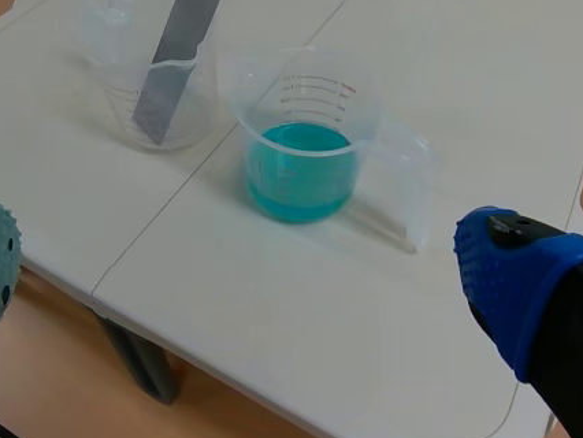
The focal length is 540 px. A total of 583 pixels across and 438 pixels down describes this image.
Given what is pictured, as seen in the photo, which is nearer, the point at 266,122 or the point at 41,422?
the point at 266,122

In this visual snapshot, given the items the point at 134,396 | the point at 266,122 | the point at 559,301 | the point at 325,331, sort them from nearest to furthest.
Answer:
the point at 559,301 → the point at 325,331 → the point at 266,122 → the point at 134,396

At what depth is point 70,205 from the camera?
385 millimetres

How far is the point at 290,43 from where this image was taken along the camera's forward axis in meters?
0.497

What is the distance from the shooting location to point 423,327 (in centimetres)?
33.9

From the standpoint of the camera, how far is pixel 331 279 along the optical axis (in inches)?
14.03

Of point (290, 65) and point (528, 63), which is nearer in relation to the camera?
point (290, 65)

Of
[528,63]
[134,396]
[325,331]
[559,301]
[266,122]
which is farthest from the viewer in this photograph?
[134,396]

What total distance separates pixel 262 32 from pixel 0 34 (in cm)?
24.3

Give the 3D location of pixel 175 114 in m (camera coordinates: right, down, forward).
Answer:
(-0.083, -0.075, 0.381)

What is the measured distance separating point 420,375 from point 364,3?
1.234ft

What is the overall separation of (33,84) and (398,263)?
1.121 ft

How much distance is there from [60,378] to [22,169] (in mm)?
246

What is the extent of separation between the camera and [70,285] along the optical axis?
0.353 meters

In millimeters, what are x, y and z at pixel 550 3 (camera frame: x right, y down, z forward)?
(265, -220, 542)

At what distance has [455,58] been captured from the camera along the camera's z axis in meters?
0.489

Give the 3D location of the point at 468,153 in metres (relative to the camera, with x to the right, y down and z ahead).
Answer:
(0.140, -0.051, 0.423)

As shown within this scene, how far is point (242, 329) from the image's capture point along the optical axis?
33.6 cm

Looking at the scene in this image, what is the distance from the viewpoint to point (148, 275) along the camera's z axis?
0.355 meters

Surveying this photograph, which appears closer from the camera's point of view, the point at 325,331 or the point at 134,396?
the point at 325,331

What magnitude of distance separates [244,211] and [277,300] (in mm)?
74

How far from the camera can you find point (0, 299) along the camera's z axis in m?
0.104

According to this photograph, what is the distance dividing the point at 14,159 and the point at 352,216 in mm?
262
